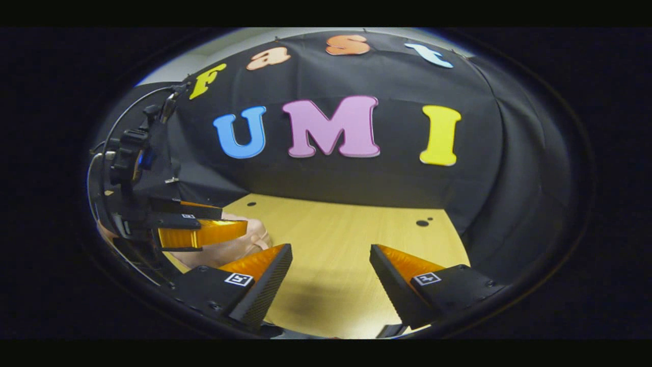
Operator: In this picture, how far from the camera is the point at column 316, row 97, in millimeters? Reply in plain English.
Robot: Measured from the camera, the point at column 316, row 97 is 461 millimeters away.
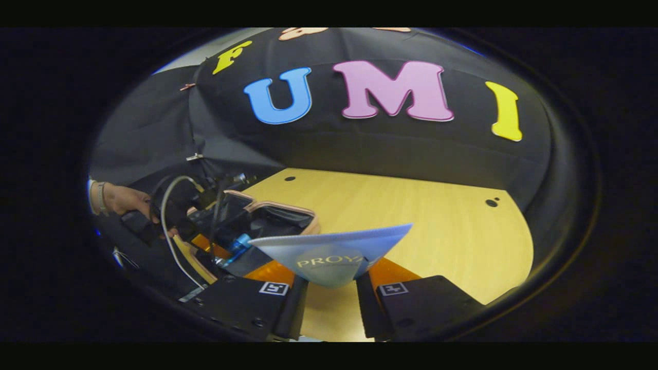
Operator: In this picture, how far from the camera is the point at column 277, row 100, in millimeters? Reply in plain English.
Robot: Measured from the camera, the point at column 277, row 100 is 509 millimeters away.
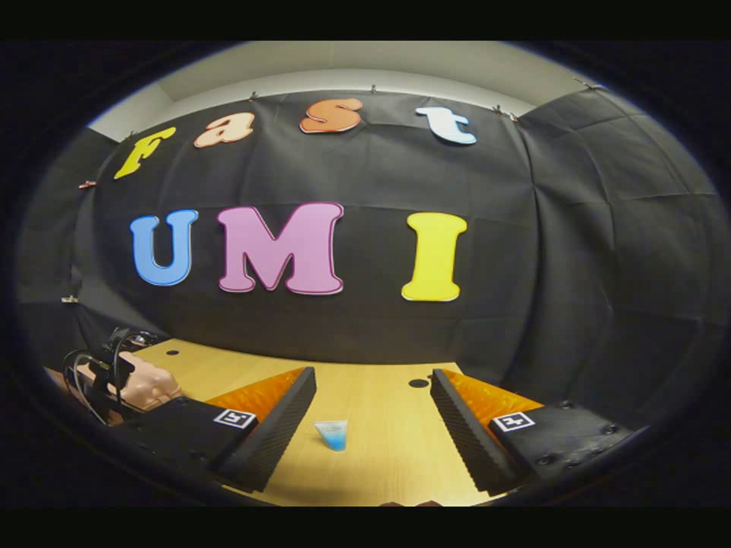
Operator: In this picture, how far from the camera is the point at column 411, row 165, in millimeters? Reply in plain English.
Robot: Measured from the camera, the point at column 411, row 165 is 556 millimeters away.
